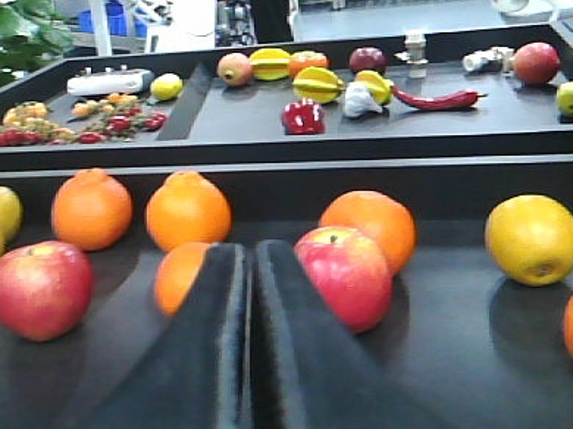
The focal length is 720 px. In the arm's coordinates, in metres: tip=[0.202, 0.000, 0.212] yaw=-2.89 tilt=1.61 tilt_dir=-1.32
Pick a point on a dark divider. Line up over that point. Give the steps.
Dark divider: at (332, 425)
Where the gripper would land: below the image
Offset right in the image ≈ 0.009 m
Offset up in the image ≈ -0.049 m (measured in the arm's xy plane; from this camera angle, the point appears above the landing spot)
Image right, in the arm's axes = (cos(yaw), sin(yaw)) = (cos(-2.89), sin(-2.89)) = (-0.969, -0.249)
Image up, in the arm's axes = (-sin(yaw), cos(yaw)) = (0.249, -0.969)
Move = offset right · image right + offset up · image up = 0.009 · (-0.969, -0.249) + (-0.049) · (0.249, -0.969) = (-0.021, 0.045) m
Goal = tip + move = (0.202, 0.000) + (-0.021, 0.045) = (0.181, 0.045) m
Length of the move = √((-0.021)² + 0.045²) = 0.050 m
Lined up before the move (within 0.02 m)? 0.050 ≥ 0.02, so no
